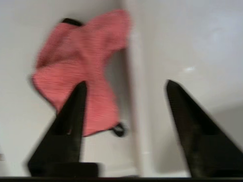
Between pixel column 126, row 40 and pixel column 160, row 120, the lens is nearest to pixel column 126, row 40.
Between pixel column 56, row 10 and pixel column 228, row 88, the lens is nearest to pixel column 56, row 10.
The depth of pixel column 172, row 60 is 0.279 meters.
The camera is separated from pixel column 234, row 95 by 0.305 meters.
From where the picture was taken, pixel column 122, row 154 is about 0.294 meters away.
